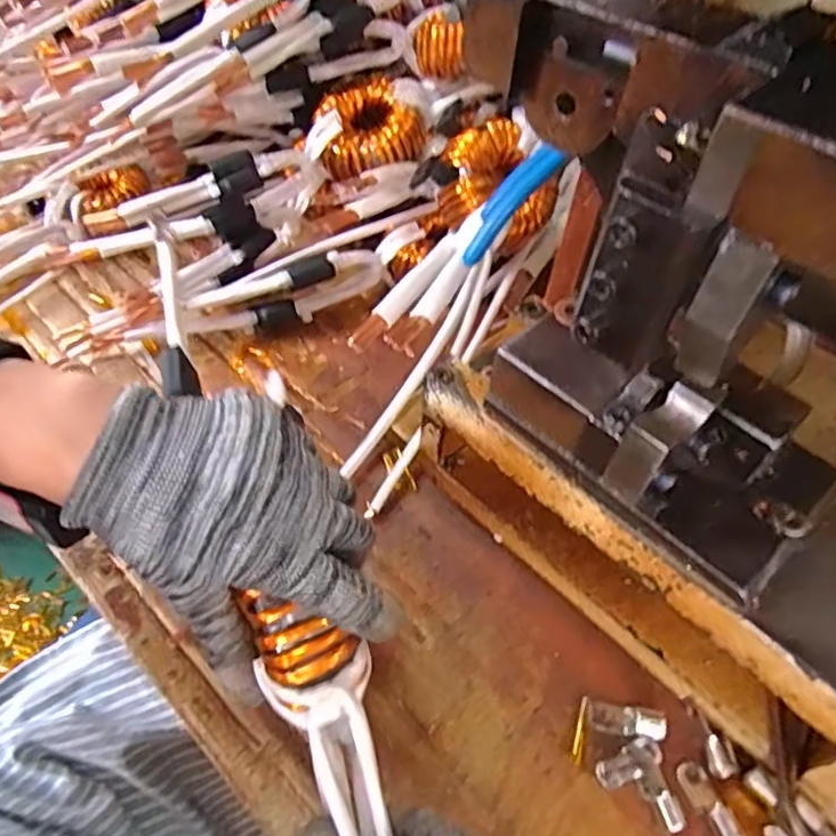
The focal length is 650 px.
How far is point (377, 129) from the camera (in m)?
0.46
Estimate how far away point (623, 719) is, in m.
0.30
